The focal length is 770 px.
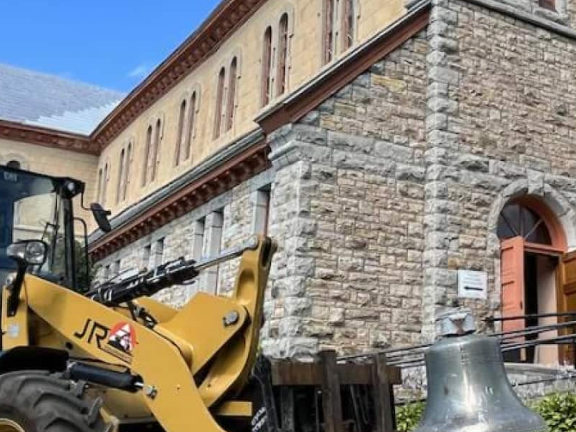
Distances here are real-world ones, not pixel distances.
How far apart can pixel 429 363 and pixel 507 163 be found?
1179 cm

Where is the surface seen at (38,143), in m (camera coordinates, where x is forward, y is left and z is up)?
(37.66, 12.29, 3.58)

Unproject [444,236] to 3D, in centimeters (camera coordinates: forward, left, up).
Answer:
(1403, -286, -37)

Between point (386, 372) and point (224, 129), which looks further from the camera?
point (224, 129)

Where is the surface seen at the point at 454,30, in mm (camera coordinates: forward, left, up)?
(15409, -3327, 3697)

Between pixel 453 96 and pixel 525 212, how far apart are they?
116 inches

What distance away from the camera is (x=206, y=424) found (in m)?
4.39

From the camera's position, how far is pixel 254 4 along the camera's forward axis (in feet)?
76.3

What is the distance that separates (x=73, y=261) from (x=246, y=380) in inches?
106

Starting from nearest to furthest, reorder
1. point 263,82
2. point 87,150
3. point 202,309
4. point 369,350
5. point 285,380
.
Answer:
point 285,380 < point 202,309 < point 369,350 < point 263,82 < point 87,150

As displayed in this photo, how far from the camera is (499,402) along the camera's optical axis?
397 centimetres

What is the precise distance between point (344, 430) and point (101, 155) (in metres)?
34.4

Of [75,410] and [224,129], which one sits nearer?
[75,410]

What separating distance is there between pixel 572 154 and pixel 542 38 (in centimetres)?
259

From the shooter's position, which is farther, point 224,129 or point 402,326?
point 224,129

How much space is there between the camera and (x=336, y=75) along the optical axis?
1406 centimetres

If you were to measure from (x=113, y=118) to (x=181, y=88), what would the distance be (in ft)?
23.2

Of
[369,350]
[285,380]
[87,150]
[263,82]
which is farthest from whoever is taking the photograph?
[87,150]

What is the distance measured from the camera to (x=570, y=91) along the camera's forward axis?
16.7 metres

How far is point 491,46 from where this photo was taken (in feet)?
51.9

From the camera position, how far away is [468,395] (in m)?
3.99

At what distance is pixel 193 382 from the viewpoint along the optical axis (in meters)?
4.50

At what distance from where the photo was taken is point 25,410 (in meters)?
4.41
